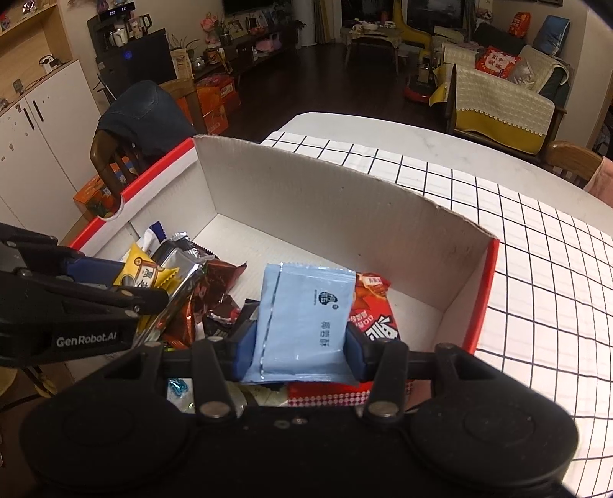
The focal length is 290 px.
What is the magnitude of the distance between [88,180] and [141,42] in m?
0.999

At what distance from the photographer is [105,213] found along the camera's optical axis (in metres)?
1.333

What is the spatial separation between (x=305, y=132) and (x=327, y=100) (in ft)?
6.564

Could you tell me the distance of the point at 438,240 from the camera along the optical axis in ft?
0.600

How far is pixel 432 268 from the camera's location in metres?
0.205

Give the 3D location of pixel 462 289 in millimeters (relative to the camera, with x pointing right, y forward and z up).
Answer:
(126, 195, -21)

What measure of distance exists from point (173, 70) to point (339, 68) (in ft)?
6.028

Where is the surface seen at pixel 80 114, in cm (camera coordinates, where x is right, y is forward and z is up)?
(-129.9, 113.8, 86.8)

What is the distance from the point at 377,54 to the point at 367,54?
0.135 m

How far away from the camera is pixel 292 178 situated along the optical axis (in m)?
0.226

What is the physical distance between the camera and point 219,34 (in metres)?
2.152

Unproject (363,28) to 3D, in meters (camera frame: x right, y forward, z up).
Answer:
(0.695, 2.295, 2.554)

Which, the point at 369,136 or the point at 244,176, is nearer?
the point at 244,176

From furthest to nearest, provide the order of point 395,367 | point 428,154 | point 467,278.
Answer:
point 428,154 > point 467,278 > point 395,367

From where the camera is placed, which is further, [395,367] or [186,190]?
[186,190]

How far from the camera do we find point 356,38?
231.3 cm

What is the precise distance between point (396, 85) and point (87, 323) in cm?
296.1

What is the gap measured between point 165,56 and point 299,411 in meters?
2.318

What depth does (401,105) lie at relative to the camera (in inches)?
78.08

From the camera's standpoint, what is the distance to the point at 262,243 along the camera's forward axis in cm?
29.6

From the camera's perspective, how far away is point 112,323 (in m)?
0.101

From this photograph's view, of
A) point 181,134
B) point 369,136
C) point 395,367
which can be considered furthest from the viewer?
point 181,134

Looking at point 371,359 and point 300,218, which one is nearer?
point 371,359
